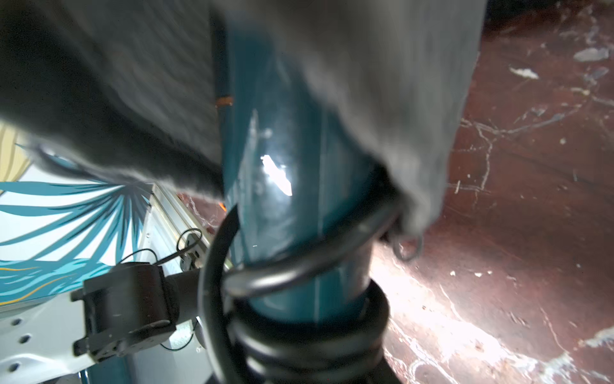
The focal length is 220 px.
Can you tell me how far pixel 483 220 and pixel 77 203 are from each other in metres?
0.645

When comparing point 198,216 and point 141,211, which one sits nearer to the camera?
point 198,216

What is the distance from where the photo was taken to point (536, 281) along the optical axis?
0.137 metres

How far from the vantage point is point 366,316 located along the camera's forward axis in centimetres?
6.2

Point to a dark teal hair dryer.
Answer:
[292, 199]

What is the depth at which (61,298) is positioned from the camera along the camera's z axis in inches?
8.21

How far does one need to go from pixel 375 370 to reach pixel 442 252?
0.138 metres

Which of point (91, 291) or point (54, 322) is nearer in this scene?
point (54, 322)

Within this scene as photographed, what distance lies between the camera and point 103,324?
0.209 m

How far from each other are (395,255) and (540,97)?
140 mm

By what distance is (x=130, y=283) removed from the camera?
236 mm

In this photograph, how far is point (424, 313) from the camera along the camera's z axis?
0.173m

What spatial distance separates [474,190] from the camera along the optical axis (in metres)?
0.157

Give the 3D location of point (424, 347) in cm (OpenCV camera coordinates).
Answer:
(9.9, 11.8, 17.2)

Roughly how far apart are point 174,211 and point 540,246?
523 millimetres

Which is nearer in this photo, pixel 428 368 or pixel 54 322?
pixel 428 368

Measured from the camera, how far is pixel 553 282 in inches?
5.22

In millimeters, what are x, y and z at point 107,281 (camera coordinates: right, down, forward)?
(-207, 92, 230)
